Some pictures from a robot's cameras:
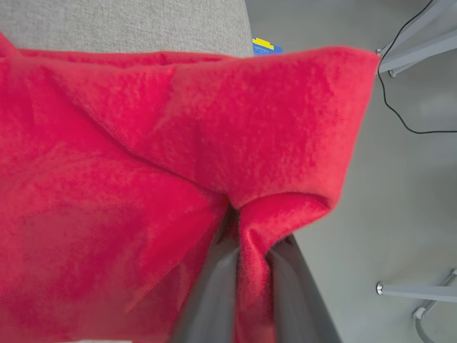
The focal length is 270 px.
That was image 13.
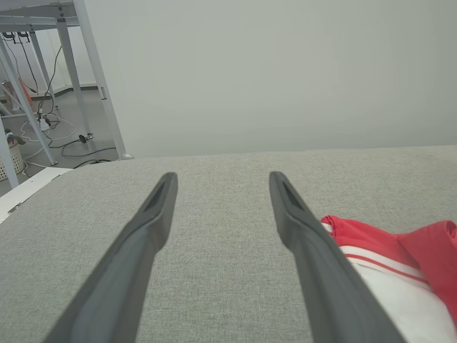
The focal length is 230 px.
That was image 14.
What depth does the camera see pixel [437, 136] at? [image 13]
I'd estimate 114.2 centimeters.

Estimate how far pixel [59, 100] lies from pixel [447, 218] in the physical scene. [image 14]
Best guess: 327.8 centimeters.

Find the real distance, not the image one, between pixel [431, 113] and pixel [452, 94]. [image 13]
That's roughly 21.7 centimeters.

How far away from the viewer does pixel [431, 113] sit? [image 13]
Approximately 114.9 centimeters.

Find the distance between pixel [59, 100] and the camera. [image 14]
Estimated at 252.5 centimeters.

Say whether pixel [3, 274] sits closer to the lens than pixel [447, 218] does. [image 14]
yes

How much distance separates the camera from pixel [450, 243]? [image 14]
That's 18.3 centimeters.

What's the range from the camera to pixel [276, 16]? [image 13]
Pixel [276, 16] sits about 89.8 centimeters away.

